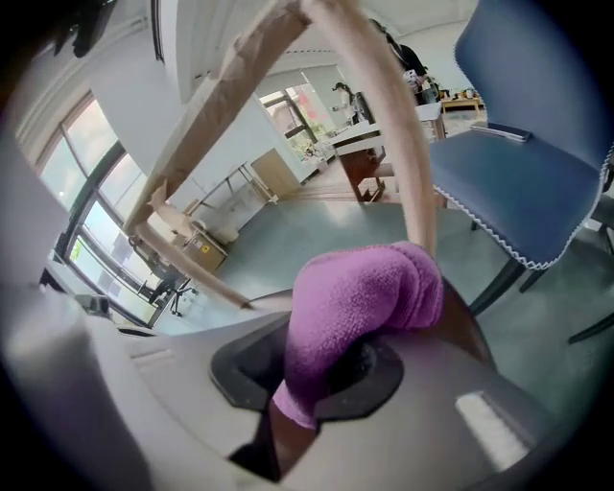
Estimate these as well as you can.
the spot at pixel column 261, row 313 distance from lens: 22.5cm
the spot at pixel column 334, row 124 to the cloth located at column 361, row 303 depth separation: 322.1cm
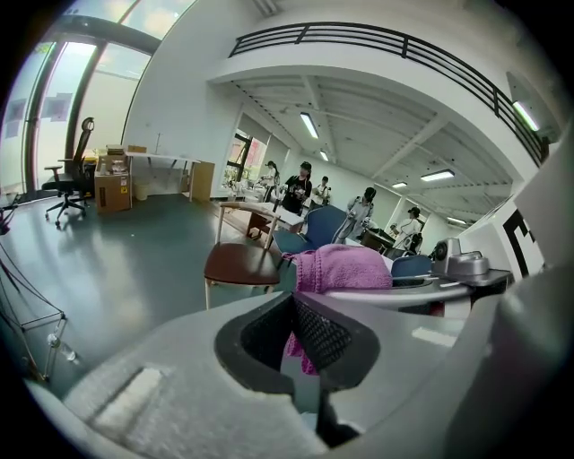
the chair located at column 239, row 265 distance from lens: 69.2cm
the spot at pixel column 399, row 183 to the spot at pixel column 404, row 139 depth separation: 184.3cm
